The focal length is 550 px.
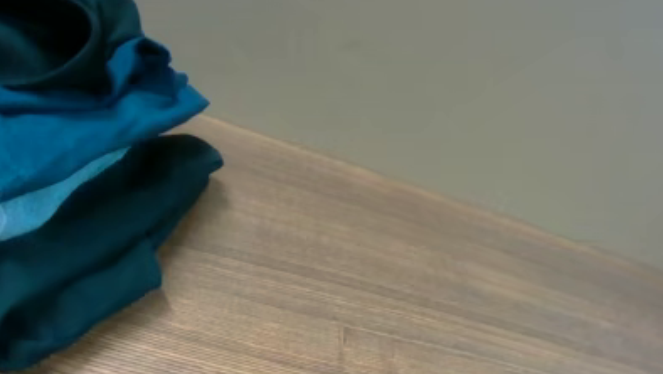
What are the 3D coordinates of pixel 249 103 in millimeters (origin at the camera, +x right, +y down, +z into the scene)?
(-88, -90, 609)

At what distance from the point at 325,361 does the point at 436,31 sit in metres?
0.364

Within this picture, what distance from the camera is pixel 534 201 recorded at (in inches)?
25.76

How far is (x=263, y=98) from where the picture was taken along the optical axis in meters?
0.606

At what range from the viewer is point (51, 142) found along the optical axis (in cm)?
28.5

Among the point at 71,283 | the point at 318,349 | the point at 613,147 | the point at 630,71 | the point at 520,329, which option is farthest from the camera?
the point at 613,147

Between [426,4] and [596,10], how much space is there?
6.77 inches

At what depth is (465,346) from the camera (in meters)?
0.410

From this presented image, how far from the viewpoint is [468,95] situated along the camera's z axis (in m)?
0.594

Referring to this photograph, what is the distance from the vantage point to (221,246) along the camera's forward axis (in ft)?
1.360

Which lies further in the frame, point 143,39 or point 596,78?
point 596,78

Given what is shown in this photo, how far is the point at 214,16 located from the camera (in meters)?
0.566

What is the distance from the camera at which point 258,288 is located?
1.272 ft

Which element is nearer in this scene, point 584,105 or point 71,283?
point 71,283

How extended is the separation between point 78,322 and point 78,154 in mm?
86

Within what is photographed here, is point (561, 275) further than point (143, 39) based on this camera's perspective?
Yes

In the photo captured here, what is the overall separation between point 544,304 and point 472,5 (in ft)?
0.992

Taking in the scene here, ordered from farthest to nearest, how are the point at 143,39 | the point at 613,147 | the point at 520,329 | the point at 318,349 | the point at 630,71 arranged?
the point at 613,147 > the point at 630,71 > the point at 520,329 > the point at 143,39 > the point at 318,349

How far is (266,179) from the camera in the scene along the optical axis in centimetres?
53.4

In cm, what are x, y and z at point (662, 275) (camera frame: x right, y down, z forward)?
(43.2, 11.5, 68.0)

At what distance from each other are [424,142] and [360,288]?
24.7 cm

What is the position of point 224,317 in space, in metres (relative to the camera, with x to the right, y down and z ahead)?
(-0.068, 0.084, 0.351)

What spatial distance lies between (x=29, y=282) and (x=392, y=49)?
0.418m
